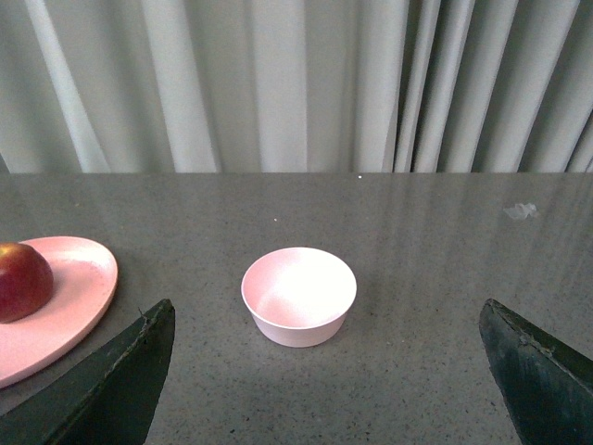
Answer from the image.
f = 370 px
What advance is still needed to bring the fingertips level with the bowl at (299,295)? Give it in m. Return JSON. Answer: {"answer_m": 0.262}
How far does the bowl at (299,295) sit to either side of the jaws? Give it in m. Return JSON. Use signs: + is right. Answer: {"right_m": -0.005}
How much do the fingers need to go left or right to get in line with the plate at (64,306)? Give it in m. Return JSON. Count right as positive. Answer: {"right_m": -0.272}
